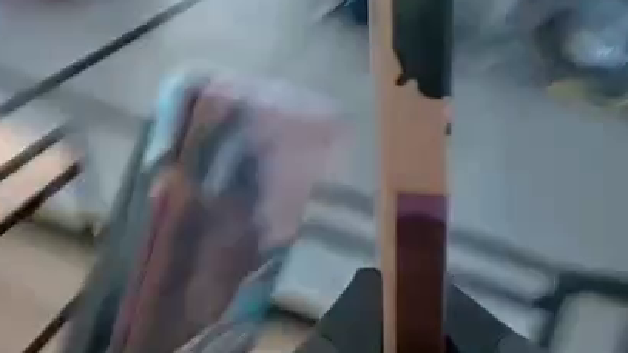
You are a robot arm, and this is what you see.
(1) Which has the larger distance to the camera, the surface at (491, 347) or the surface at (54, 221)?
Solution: surface at (54, 221)
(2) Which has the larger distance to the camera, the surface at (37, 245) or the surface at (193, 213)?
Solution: surface at (37, 245)
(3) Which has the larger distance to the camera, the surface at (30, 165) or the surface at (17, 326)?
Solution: surface at (30, 165)
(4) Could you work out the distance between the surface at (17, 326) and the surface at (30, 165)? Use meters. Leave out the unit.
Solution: 0.184
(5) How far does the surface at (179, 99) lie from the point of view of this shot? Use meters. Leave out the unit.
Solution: 0.235
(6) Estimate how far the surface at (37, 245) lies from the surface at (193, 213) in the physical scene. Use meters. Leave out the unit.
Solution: 0.322
